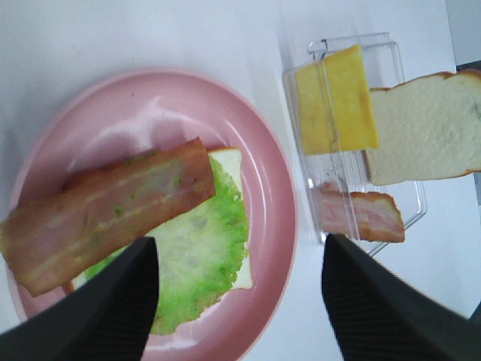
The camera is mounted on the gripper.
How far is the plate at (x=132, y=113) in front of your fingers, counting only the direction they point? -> 144 millimeters
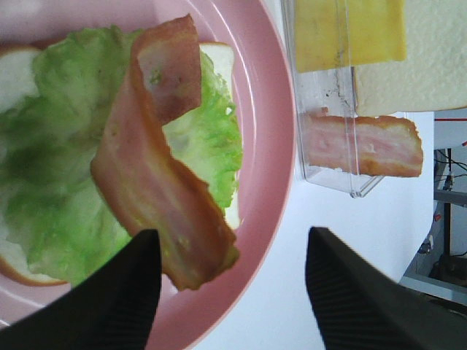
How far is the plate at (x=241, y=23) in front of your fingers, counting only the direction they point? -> 120 millimeters
